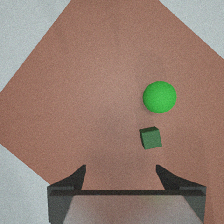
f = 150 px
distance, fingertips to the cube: 8.0cm
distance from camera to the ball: 18.0cm
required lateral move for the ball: Right
